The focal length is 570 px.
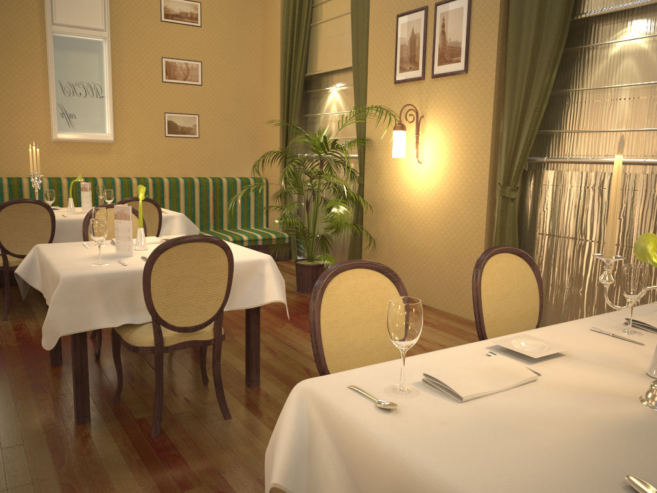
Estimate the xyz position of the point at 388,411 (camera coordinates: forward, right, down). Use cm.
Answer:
(127, 13, 37)

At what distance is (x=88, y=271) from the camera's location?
2.70 metres

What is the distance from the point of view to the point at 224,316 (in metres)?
4.68

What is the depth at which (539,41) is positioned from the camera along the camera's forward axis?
405 centimetres

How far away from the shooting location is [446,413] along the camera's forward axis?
127cm

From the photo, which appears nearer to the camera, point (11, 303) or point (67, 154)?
point (11, 303)

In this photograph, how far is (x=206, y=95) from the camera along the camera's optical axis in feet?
23.7

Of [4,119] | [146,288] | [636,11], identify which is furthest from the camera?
[4,119]

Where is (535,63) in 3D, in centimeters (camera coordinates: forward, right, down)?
(409, 149, -132)

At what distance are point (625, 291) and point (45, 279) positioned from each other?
2700 mm

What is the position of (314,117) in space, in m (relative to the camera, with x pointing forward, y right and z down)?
(7.05, -0.18, -1.60)

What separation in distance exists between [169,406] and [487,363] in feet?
6.61

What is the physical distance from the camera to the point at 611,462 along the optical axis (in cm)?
108

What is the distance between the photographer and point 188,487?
2.27 m

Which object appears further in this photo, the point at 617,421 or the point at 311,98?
the point at 311,98

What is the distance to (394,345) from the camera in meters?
2.07

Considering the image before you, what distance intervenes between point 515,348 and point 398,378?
0.41m

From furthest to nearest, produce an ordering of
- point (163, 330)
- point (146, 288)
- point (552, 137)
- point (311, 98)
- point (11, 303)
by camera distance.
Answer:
1. point (311, 98)
2. point (11, 303)
3. point (552, 137)
4. point (163, 330)
5. point (146, 288)

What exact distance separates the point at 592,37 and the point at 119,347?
3.65 m

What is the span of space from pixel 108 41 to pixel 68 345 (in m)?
4.02

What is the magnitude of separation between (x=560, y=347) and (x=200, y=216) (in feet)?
19.9

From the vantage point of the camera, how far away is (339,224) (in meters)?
5.30
